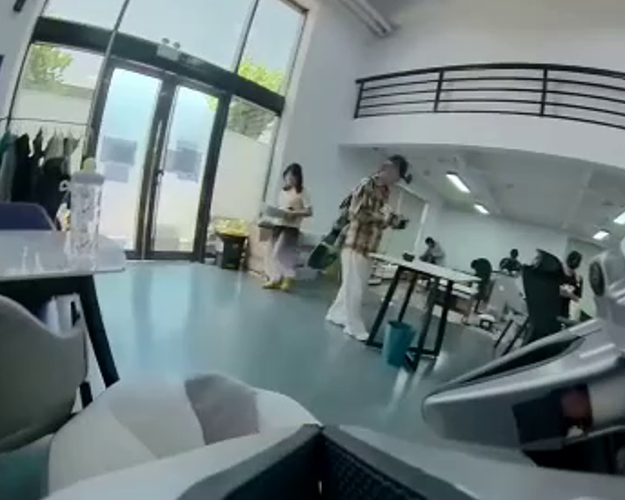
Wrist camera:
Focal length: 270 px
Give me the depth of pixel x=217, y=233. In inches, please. Approx. 142 inches
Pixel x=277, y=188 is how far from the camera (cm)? Approx. 396 centimeters
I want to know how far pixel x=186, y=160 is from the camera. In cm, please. Approx. 330 centimeters
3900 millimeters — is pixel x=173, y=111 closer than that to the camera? Yes
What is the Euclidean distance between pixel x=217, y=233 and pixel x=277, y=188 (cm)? Approx. 107 centimeters
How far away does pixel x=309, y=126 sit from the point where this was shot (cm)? Approx. 410 centimeters
